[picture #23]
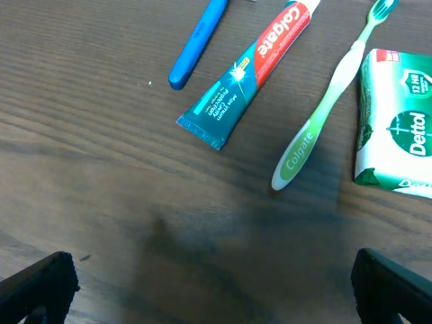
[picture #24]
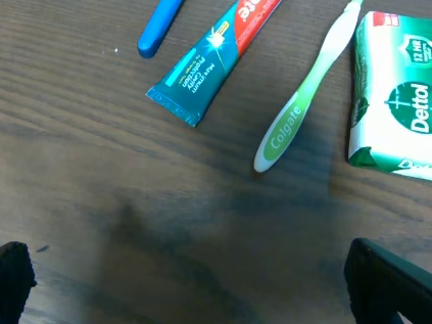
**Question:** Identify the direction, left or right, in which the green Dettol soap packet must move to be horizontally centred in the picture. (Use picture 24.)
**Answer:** Left

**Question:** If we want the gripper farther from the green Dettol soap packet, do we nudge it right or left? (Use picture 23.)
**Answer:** Left

